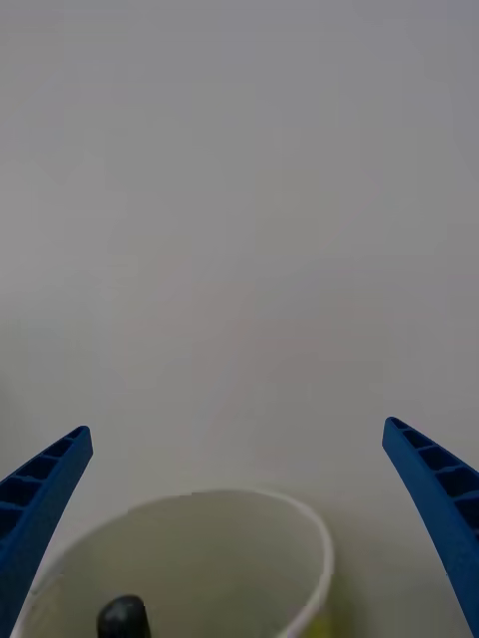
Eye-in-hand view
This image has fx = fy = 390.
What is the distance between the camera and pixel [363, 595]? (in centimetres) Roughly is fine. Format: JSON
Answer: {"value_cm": 31}
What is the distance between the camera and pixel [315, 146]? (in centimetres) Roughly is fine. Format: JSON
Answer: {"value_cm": 30}
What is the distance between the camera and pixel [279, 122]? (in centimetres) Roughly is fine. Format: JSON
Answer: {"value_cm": 31}
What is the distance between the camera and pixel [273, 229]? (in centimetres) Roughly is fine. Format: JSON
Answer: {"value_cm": 33}
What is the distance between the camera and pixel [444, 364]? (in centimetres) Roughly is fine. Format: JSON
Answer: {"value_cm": 26}
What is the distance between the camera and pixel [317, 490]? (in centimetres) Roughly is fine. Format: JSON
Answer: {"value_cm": 32}
